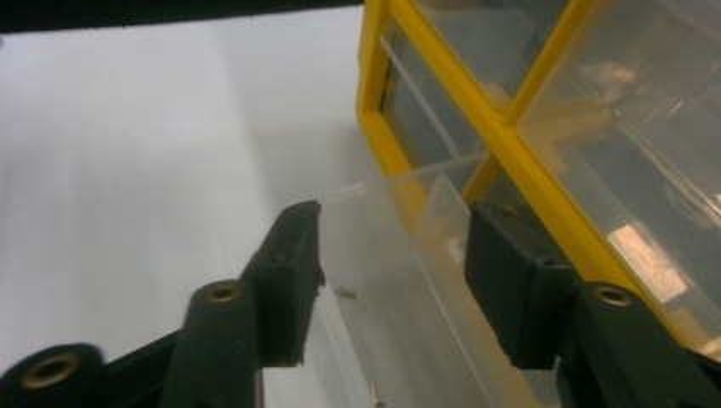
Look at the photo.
The spot at pixel (x=614, y=45) is how far from the camera?
About 121 mm
Which lies at the greater depth: the spot at pixel (x=131, y=118) or the spot at pixel (x=55, y=230)?
The spot at pixel (x=131, y=118)
The spot at pixel (x=131, y=118) from the spot at pixel (x=614, y=45), distance?
About 322 mm
